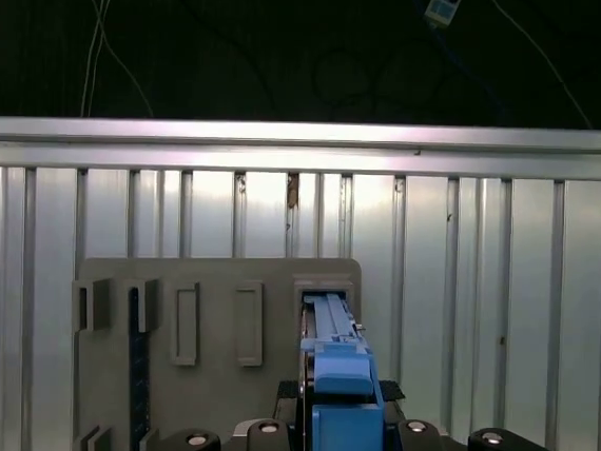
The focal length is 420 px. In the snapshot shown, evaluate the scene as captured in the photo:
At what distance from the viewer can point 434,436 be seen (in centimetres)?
10.9

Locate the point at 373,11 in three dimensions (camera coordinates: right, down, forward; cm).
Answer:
(20.1, -58.8, 115.4)

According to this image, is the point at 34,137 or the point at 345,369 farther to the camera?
the point at 34,137

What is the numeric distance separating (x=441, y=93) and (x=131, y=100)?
858 millimetres

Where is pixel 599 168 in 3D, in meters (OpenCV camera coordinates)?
(0.226, -0.043, 0.310)

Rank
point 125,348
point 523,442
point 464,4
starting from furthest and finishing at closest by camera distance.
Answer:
point 464,4 > point 125,348 > point 523,442

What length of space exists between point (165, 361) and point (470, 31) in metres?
1.20

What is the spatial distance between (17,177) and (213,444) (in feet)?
1.00

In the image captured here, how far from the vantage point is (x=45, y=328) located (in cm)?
31.9

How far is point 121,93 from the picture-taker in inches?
46.34

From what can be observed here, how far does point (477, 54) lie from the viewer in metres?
1.15

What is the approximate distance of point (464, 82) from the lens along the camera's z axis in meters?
1.15

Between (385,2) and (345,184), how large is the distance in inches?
40.73

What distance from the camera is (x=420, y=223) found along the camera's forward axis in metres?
0.31

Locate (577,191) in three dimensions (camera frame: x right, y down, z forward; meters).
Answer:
(0.210, -0.026, 0.311)

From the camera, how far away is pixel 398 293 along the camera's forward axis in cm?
31.4

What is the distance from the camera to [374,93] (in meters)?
1.15

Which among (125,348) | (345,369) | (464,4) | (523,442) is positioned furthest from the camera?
(464,4)

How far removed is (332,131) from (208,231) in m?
0.12

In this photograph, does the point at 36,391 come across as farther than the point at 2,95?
No

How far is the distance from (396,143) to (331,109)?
0.88 metres

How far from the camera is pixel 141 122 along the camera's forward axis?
32.1cm

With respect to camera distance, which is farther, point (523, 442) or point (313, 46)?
point (313, 46)
